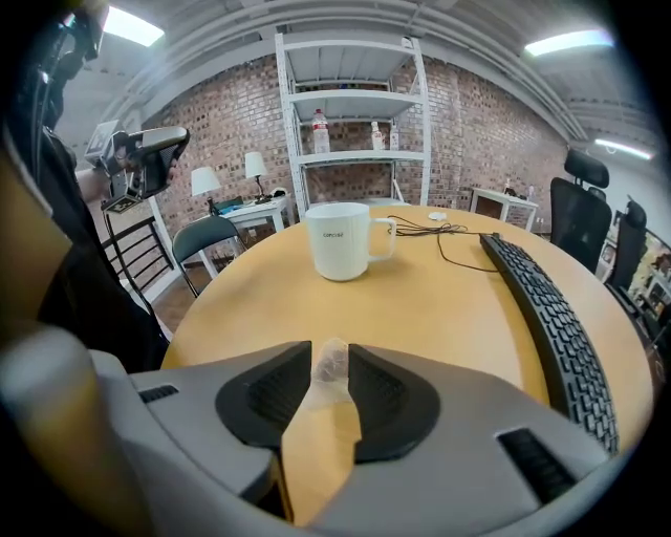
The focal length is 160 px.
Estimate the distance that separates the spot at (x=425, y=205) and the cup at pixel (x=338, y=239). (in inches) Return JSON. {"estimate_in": 46.9}
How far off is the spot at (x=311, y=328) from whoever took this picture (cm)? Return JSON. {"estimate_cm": 16.3}
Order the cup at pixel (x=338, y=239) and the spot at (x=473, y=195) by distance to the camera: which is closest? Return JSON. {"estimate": "cup at pixel (x=338, y=239)"}
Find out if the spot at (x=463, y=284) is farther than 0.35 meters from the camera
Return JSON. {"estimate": false}
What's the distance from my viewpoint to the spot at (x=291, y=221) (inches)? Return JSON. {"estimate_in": 60.1}
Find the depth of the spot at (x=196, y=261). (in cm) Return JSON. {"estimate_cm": 194.8}
